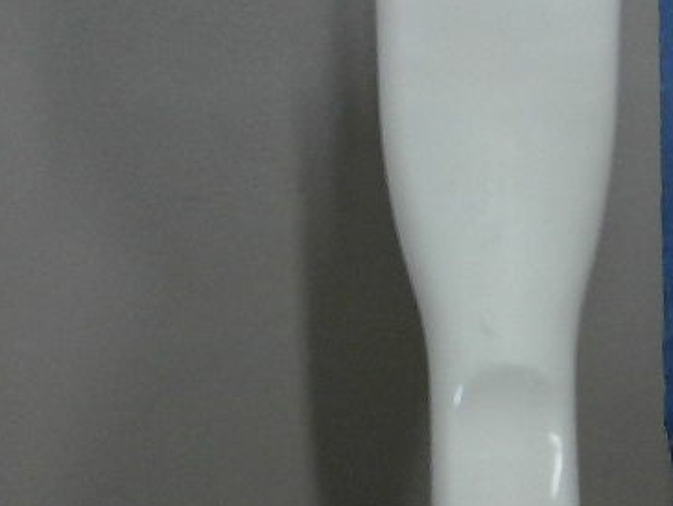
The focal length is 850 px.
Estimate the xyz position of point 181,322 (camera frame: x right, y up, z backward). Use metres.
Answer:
(-0.052, -0.023, -0.300)

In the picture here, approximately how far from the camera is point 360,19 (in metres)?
0.284

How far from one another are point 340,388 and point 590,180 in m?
0.175

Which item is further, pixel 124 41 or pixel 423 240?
pixel 124 41

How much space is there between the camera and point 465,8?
133mm

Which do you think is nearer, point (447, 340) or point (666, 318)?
point (447, 340)

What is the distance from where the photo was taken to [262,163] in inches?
11.51

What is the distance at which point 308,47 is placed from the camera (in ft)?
0.941

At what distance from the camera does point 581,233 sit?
0.137 m

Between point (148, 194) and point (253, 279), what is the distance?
0.150ft

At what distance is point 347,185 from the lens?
0.290 m

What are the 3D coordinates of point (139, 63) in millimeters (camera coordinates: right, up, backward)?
(-66, 64, -293)

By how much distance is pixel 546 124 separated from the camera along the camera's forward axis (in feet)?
0.436

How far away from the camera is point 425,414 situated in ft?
0.969

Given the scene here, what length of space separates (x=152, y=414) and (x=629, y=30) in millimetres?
209

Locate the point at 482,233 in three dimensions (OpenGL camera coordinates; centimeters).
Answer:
(2.3, 0.3, -13.5)

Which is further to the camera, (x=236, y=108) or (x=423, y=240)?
(x=236, y=108)

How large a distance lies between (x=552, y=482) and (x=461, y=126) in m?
0.059

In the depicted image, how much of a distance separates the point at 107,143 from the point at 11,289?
60 mm

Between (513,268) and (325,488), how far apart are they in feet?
0.612

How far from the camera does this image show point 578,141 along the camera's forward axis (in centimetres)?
13.5
